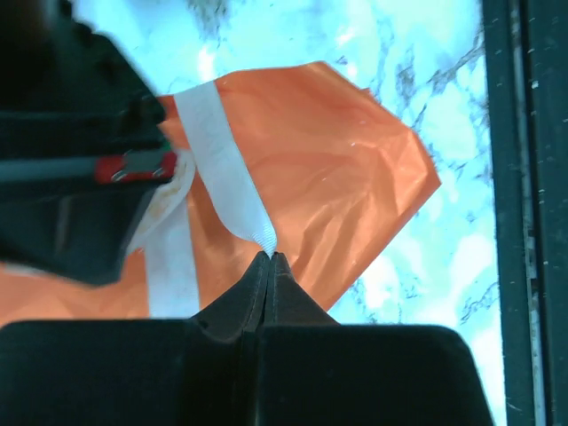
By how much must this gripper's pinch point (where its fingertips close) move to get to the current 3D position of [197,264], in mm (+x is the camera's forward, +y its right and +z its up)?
(60, -47, -10)

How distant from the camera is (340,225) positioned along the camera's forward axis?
8.56 inches

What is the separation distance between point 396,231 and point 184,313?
0.470ft

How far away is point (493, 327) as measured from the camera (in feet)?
0.877

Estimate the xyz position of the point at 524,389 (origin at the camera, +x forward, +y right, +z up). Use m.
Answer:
(0.273, 0.189, -0.136)

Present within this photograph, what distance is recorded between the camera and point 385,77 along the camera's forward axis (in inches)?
10.04

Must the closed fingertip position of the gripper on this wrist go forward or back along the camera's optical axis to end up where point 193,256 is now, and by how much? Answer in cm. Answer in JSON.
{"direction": "forward", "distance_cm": 6.1}

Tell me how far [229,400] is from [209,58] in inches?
9.55

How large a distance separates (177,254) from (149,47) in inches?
5.90

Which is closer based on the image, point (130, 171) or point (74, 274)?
point (130, 171)

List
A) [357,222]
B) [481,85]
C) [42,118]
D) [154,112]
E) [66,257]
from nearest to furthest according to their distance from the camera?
[42,118]
[154,112]
[66,257]
[357,222]
[481,85]

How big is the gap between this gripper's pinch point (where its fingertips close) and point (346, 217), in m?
0.084

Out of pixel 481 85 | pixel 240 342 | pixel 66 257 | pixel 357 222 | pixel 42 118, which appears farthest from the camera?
pixel 481 85

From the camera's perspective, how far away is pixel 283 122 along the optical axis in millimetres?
226

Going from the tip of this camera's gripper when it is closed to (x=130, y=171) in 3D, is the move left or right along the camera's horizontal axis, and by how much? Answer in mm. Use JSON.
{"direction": "left", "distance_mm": 32}

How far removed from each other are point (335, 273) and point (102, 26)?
234mm

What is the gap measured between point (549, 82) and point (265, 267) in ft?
0.917

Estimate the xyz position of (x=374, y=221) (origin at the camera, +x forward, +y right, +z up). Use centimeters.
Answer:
(22.1, 5.6, -0.3)

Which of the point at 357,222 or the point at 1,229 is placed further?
the point at 357,222

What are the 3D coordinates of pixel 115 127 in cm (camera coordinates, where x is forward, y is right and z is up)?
(8.0, -3.9, 2.1)

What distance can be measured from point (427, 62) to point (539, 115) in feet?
0.321

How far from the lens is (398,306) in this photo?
0.262m

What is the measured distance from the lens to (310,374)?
0.031m

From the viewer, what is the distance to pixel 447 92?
258 millimetres

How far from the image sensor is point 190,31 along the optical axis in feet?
0.805

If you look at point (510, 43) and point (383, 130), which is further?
point (510, 43)

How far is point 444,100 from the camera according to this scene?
0.848 ft
